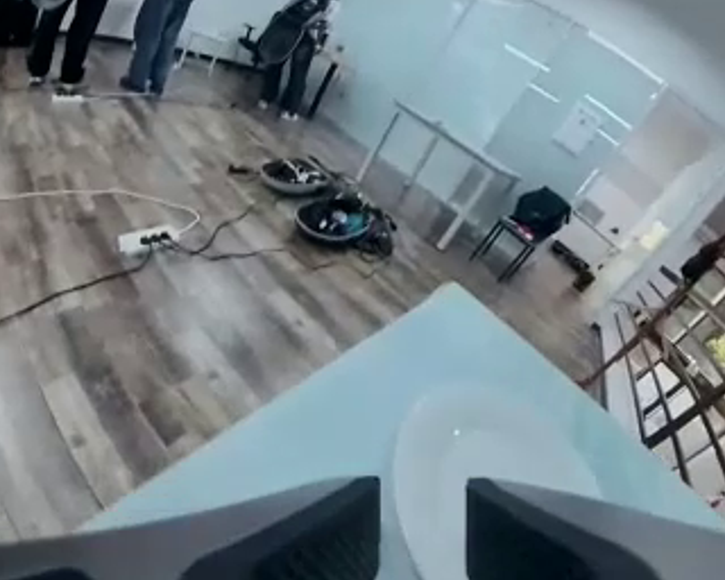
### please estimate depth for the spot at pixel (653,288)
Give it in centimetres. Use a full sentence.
The distance between the lens and the spot at pixel (653,288) is 270.8 cm.

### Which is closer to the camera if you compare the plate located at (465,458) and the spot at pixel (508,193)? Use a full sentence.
Depth-wise, of the plate located at (465,458) and the spot at pixel (508,193), the nearer is the plate located at (465,458).

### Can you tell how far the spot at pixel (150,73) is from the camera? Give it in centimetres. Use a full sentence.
The range from the camera to the spot at pixel (150,73) is 231.0 cm.

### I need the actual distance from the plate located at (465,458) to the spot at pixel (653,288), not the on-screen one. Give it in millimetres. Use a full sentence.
As the crow flies, the plate located at (465,458) to the spot at pixel (653,288) is 3832 mm.

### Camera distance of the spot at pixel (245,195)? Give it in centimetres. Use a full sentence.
From where the picture was taken, the spot at pixel (245,195) is about 184.9 cm away.

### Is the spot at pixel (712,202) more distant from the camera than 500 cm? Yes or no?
no

